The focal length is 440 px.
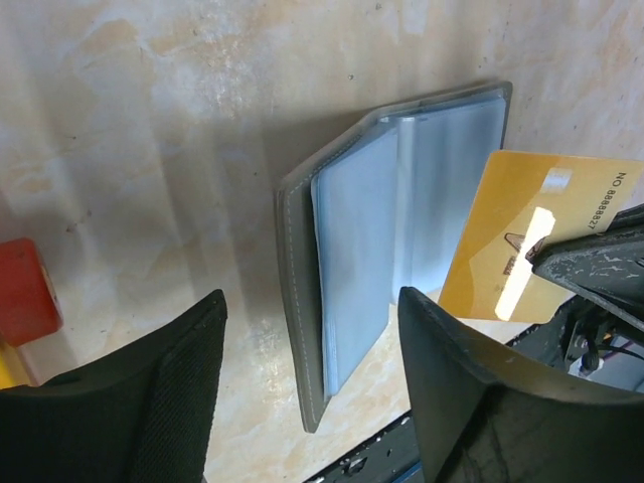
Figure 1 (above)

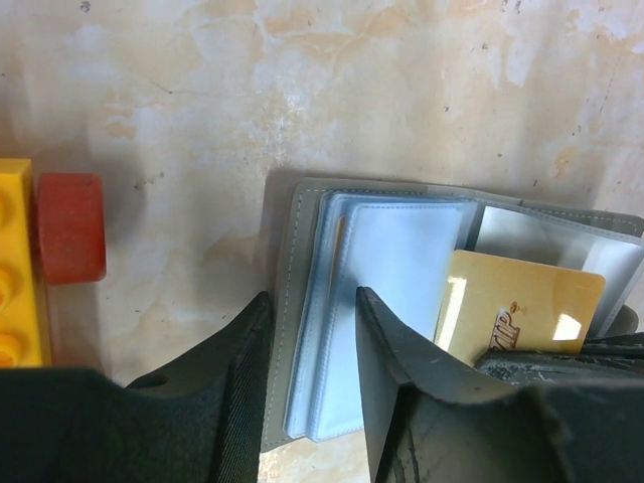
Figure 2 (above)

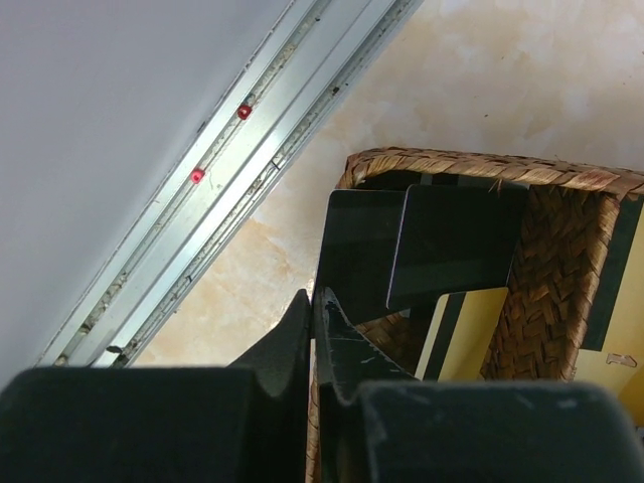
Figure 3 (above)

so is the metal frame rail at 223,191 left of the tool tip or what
yes
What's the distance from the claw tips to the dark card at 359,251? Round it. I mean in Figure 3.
3 centimeters
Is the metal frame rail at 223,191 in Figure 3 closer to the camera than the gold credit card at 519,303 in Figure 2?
no
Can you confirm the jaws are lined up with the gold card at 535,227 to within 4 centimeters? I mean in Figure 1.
no
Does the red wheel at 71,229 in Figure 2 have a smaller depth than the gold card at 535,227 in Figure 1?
yes
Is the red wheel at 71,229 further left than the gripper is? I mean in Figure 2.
yes
